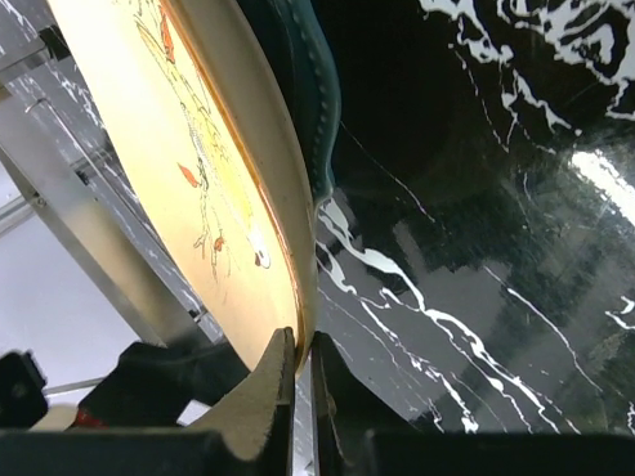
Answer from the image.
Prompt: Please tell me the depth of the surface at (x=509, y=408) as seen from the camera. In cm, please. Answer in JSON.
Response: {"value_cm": 21}

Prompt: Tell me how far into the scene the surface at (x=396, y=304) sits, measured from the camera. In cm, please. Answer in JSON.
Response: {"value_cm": 23}

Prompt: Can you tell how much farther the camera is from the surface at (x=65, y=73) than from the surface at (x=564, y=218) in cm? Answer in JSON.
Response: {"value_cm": 29}

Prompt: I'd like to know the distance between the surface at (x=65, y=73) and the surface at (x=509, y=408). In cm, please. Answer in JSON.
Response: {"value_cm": 42}

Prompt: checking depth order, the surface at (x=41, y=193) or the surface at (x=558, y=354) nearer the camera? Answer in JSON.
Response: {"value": "surface at (x=558, y=354)"}

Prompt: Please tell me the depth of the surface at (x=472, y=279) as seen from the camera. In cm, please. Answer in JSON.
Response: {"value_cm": 18}

